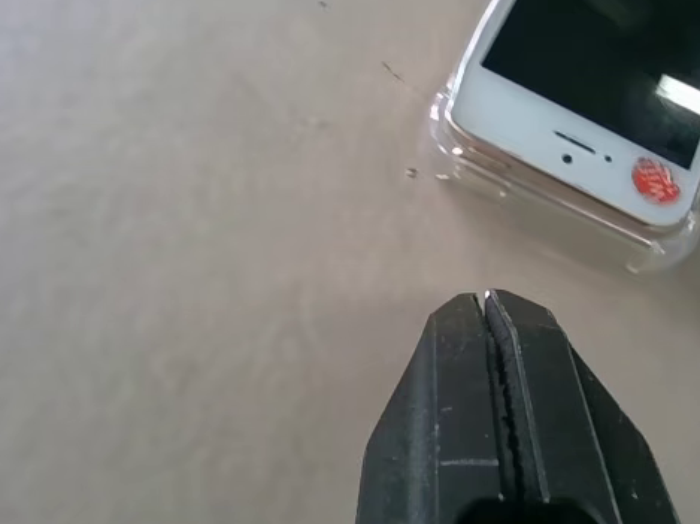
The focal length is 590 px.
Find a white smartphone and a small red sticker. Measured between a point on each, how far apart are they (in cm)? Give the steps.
White smartphone: pixel (596, 75), depth: about 12.7 cm
Small red sticker: pixel (652, 178), depth: about 12.1 cm
Offset in the image plane: about 2.6 cm
Depth offset = 12.7 - 12.1 = 0.6 cm
Straight-line distance = sqrt(offset in the image plane^2 + depth offset^2) = sqrt(2.6^2 + 0.6^2) = 2.7 cm
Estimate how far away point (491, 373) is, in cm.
7.2
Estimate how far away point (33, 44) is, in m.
0.118
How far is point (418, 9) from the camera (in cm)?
13.9
